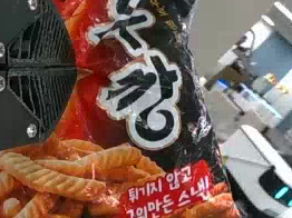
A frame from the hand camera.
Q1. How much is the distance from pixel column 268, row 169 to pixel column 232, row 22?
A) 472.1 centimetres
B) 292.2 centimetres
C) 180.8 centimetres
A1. C) 180.8 centimetres

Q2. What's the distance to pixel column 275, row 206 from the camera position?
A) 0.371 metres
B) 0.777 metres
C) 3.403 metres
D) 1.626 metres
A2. C) 3.403 metres

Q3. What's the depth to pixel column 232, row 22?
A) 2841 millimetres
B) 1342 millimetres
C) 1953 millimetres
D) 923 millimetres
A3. C) 1953 millimetres

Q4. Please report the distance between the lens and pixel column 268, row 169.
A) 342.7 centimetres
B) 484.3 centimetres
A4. A) 342.7 centimetres

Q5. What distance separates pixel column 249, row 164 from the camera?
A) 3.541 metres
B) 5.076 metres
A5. A) 3.541 metres

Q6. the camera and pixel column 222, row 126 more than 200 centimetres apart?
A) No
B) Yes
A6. B) Yes

